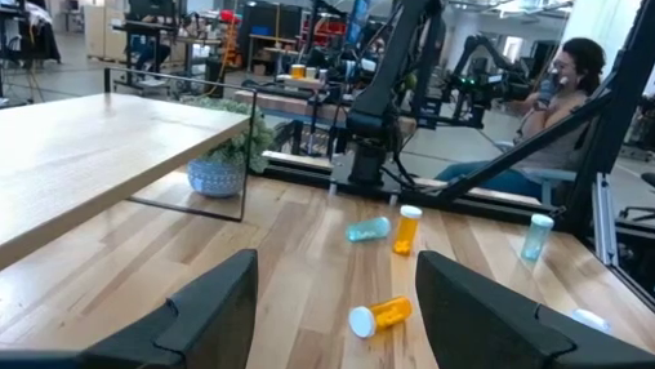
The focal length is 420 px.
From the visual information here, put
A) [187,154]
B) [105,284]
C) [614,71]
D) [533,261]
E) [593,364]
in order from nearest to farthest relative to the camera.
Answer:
[593,364]
[187,154]
[105,284]
[533,261]
[614,71]

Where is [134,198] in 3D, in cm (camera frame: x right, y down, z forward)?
(-28.1, 2.0, 59.2)

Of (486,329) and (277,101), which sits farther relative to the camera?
(277,101)

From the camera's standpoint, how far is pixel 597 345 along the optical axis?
6.3cm

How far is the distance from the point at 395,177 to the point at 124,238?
46.5 centimetres

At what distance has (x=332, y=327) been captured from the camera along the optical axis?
1.277ft

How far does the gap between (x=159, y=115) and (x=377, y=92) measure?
37.7 centimetres

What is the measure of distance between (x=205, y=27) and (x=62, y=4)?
4.538 feet

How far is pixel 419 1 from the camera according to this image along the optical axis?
0.678 m

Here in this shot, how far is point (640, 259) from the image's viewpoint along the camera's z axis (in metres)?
0.722

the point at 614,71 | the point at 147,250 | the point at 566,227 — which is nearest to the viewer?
the point at 147,250

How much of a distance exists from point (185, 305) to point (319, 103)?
1.753 metres

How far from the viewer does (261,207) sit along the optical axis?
0.638m

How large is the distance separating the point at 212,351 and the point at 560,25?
4.014m

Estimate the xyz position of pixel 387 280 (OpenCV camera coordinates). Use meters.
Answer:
(0.069, 0.112, 0.487)

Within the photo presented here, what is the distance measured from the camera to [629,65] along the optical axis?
0.642m

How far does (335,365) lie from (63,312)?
23.7cm

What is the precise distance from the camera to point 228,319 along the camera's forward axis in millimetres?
73

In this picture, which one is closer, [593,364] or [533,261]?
[593,364]

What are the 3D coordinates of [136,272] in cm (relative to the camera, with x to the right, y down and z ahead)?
(-19.9, 9.1, 41.9)

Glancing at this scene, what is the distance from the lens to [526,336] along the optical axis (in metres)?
0.065

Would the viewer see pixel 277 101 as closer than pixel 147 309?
No

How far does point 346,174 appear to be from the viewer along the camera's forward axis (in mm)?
773
